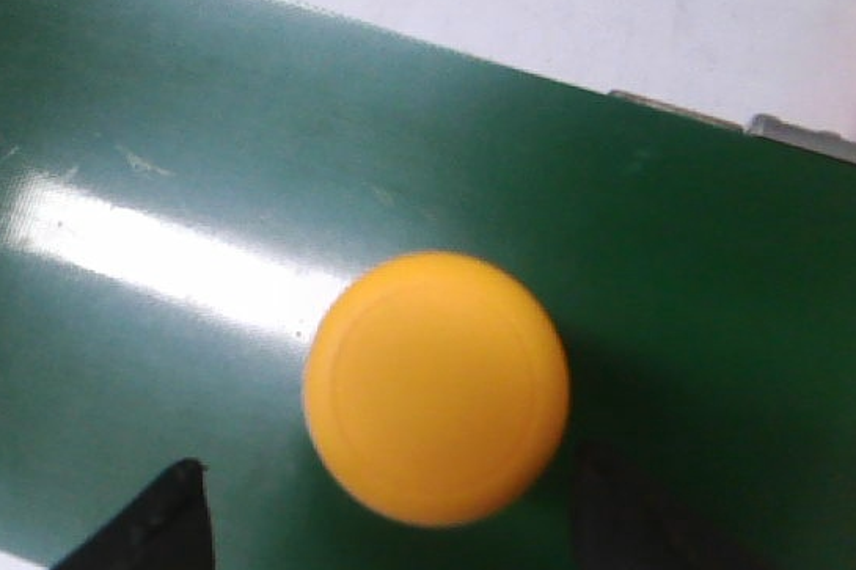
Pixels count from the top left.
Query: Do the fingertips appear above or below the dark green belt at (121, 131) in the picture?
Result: below
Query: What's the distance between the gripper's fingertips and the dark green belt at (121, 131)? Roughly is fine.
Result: 5 inches
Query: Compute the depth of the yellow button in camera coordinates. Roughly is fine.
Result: 4 inches
